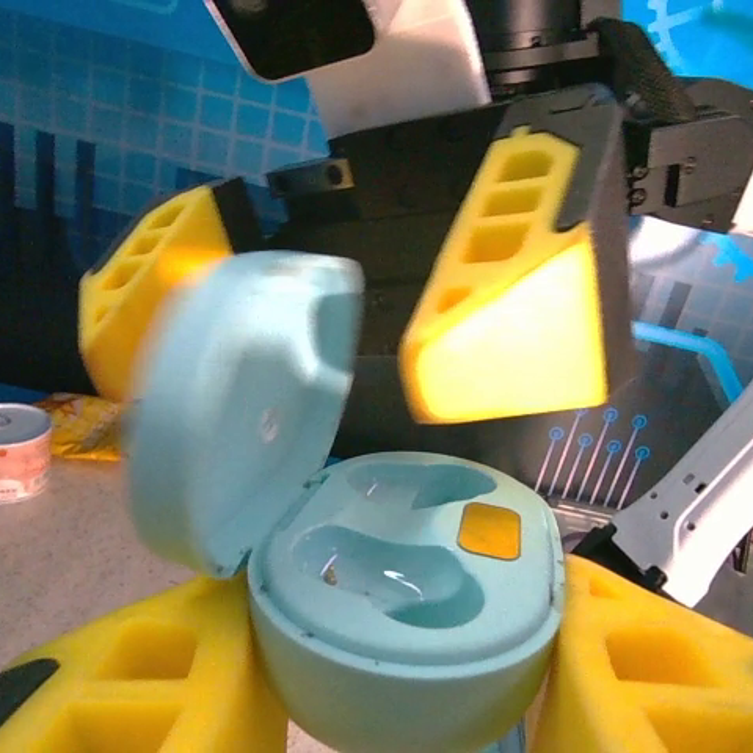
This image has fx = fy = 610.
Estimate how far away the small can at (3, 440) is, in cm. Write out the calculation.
Real size ≈ 9.2 cm
Edge pixels: (3, 403), (3, 501)
Size in pixels = 501 - 403 = 98 px
Depth = focal length * real size / size in pixels = 610 * 9.2 / 98 = 57.3 cm
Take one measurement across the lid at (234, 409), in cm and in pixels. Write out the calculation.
Real size ≈ 3.9 cm
Edge pixels: (183, 564), (287, 253)
Size in pixels = sqrt((287 - 183)^2 + (564 - 253)^2) = 328 px
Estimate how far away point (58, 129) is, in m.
0.633
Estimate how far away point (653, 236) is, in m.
0.655
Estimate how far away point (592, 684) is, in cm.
6.5
